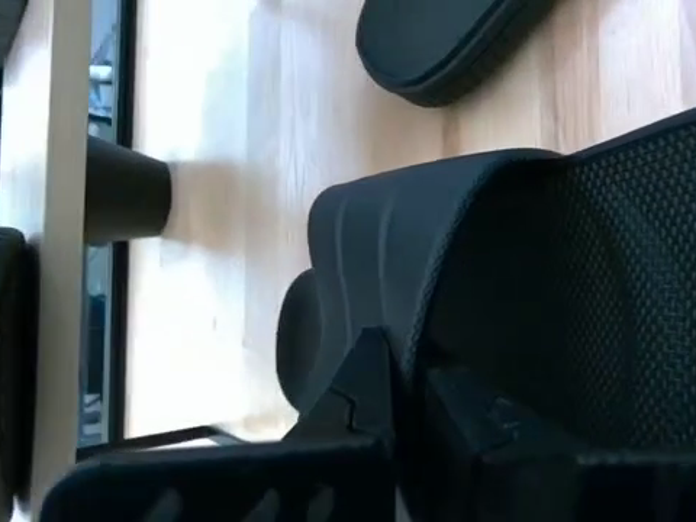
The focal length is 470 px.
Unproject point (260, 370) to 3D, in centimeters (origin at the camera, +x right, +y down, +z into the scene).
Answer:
(-6.0, 7.5, 32.2)

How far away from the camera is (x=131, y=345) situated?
543 mm

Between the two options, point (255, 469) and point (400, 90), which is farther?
point (400, 90)

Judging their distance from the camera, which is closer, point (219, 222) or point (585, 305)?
point (585, 305)

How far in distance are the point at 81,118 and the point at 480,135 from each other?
15.6 centimetres

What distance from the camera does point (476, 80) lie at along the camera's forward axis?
0.636 ft

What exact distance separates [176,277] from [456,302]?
1.232 ft

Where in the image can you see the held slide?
[645,276]

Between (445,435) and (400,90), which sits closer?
(445,435)

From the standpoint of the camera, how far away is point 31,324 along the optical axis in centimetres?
17.2

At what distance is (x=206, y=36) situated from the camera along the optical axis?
418 mm

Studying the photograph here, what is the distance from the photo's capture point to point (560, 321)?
0.117 meters

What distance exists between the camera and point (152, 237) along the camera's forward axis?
48.3 cm

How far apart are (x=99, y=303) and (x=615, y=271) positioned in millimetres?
596

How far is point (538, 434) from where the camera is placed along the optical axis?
0.061 m

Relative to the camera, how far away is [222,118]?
0.385 meters

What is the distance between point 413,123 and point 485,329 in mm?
135

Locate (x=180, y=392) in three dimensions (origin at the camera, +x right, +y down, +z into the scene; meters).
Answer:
(-0.151, 0.118, 0.425)
